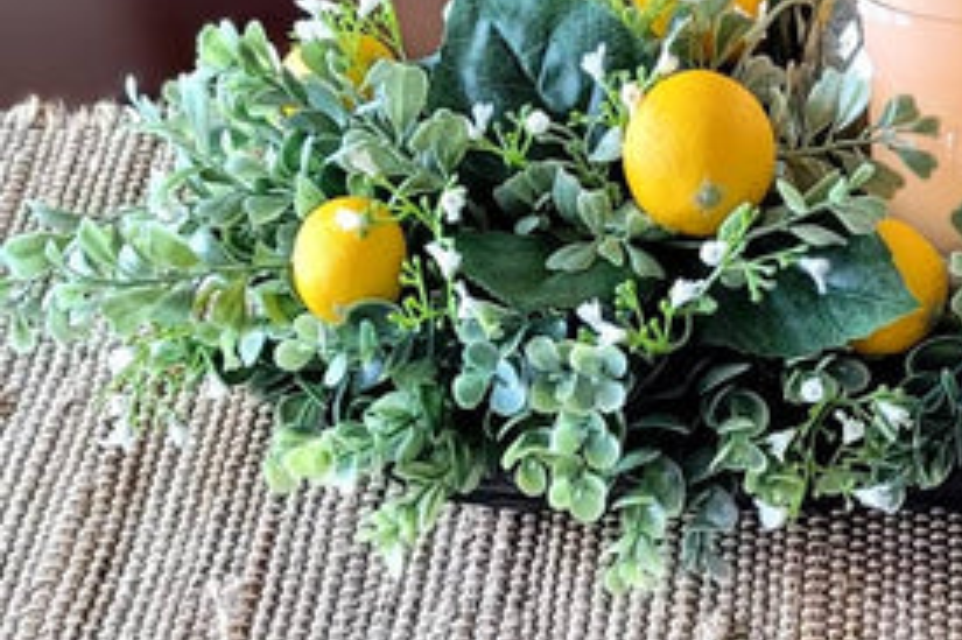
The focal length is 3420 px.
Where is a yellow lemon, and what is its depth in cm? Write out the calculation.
Pixel: (697, 152)
Endpoints: (680, 232), (715, 71)
Size in the image = √((715 − 680)² + (232 − 71)²) = 165 px
True size ≈ 4.7 cm
Distance = focal length × true size ÷ size in the image = 3420 × 4.7 ÷ 165 = 97.4 cm
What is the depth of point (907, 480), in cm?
99.9
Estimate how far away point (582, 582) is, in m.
1.03
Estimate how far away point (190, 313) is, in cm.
99.4
